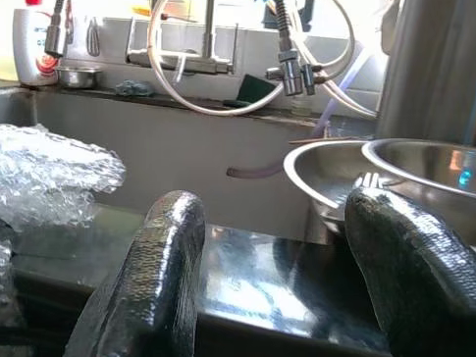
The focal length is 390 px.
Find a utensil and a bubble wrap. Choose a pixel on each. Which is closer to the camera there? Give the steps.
Utensil: pixel (73, 77), depth ≈ 69.4 cm
Bubble wrap: pixel (31, 176), depth ≈ 19.4 cm
Depths: 19.4 < 69.4
Closer: bubble wrap
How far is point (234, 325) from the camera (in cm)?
15.4
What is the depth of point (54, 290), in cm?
16.6
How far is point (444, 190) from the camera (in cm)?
18.8
